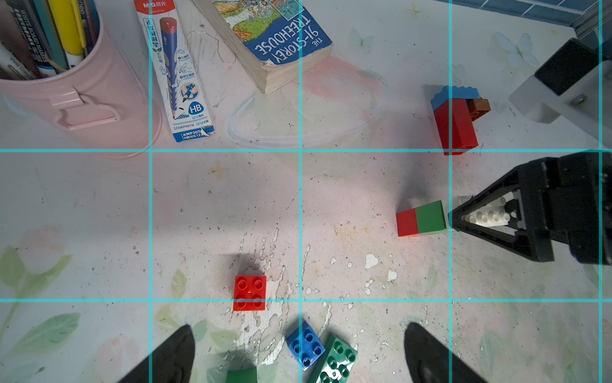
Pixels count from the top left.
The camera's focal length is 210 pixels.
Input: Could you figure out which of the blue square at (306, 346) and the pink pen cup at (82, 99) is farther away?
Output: The blue square.
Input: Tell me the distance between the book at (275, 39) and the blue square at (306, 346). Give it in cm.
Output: 36.5 centimetres.
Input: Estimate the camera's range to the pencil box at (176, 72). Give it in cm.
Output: 27.2 centimetres.
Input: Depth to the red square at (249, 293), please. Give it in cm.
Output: 21.8 centimetres.
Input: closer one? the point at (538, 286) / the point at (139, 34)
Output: The point at (139, 34).
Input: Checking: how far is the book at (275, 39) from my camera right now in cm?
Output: 29.3 centimetres.
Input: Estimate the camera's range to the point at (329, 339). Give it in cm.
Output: 25.7 centimetres.
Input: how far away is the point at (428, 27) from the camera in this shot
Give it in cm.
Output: 40.8 centimetres.
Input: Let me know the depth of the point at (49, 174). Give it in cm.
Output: 23.6 centimetres.
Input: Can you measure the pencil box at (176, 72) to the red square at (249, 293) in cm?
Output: 26.8 centimetres.
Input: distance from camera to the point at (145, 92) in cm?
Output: 24.1 centimetres.
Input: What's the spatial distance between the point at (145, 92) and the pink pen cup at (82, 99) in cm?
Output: 8.5 centimetres.
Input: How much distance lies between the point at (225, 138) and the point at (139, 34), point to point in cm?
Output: 17.5 centimetres.
